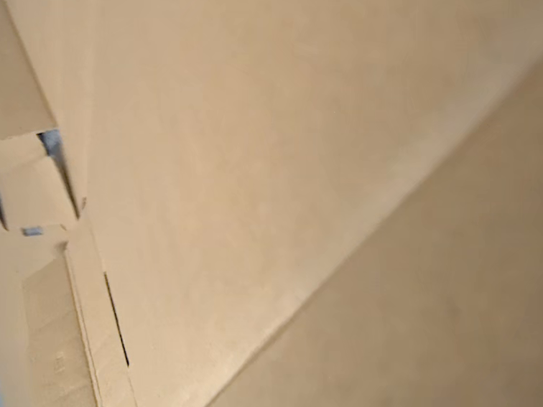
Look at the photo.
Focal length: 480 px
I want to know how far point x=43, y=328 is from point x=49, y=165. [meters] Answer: ~0.113 meters
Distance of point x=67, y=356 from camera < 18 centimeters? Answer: no
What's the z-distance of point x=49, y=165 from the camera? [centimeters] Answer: ~33.6 centimeters
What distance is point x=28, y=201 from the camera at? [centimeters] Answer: ~38.4 centimeters
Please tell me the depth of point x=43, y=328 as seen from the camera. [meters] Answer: ~0.344 meters
